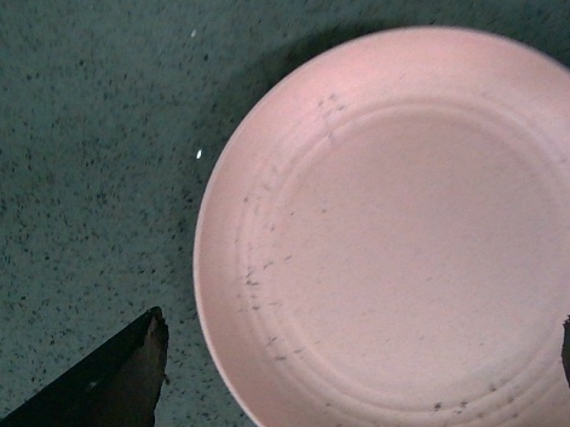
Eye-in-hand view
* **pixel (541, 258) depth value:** 10 in
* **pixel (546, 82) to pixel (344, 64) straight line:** 4 in
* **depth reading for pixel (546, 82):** 9 in
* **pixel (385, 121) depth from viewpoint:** 10 in
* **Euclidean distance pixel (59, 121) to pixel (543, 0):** 10 in
